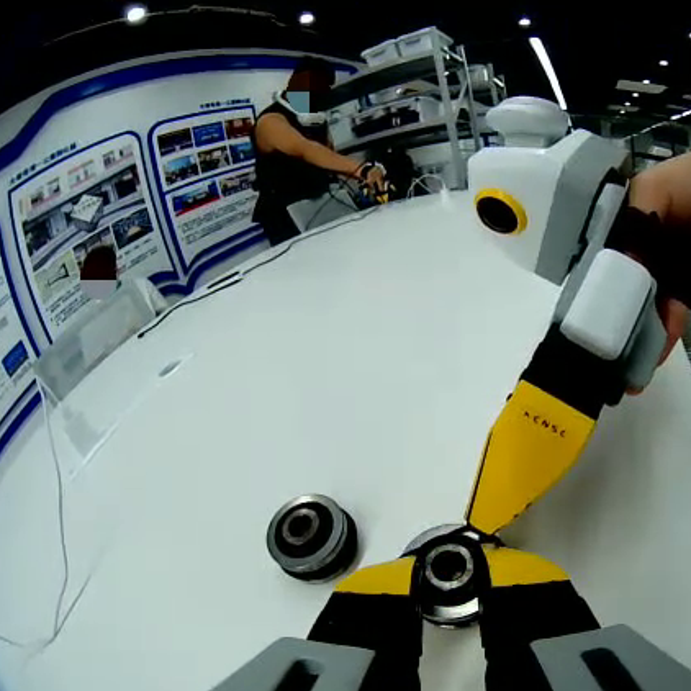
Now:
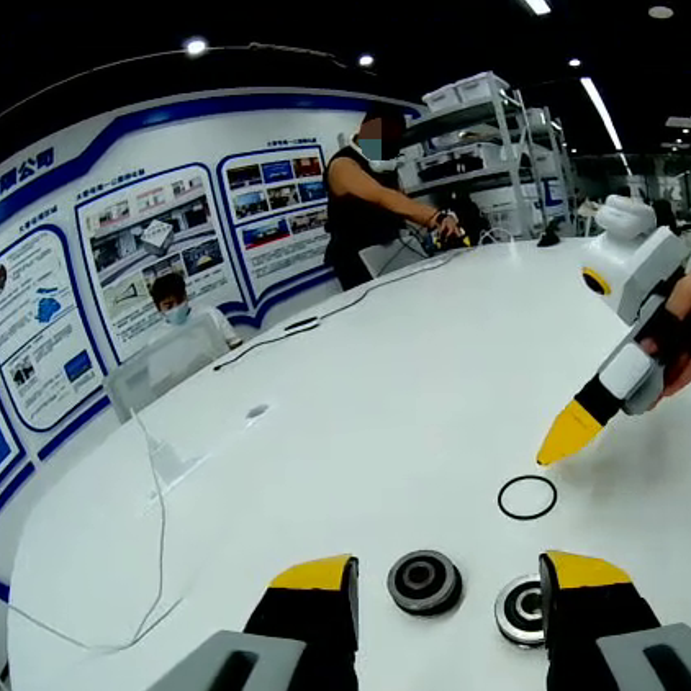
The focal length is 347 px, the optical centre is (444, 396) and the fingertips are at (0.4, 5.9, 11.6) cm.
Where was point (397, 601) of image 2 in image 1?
[279, 563]
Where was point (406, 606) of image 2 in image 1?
[290, 568]
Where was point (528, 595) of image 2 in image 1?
[439, 554]
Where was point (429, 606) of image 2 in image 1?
[315, 567]
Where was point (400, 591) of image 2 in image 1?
[280, 549]
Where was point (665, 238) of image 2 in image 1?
[587, 138]
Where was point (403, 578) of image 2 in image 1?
[283, 532]
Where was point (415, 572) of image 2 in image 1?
[295, 523]
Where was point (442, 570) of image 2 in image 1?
[329, 519]
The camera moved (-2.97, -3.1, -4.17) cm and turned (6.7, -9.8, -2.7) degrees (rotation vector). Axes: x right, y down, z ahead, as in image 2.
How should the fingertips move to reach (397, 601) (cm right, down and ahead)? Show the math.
In image 1: (279, 563)
Lens distortion: too large to triangulate
Depth by eye ≈ 17.6 cm
Right of the camera ≈ -2.8 cm
Down from the camera ≈ 12.0 cm
From the fingertips = (right, down, depth) - fingertips = (-2.8, 12.0, 17.6) - (0.4, 5.9, 11.6) = (-3.2, 6.1, 6.0) cm
Between the fingers? no
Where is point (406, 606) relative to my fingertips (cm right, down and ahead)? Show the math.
In image 1: (290, 568)
Lens distortion: too large to triangulate
Depth by eye ≈ 17.0 cm
Right of the camera ≈ -2.1 cm
Down from the camera ≈ 11.9 cm
From the fingertips = (right, down, depth) - fingertips = (-2.1, 11.9, 17.0) - (0.4, 5.9, 11.6) = (-2.5, 6.0, 5.4) cm
Between the fingers? no
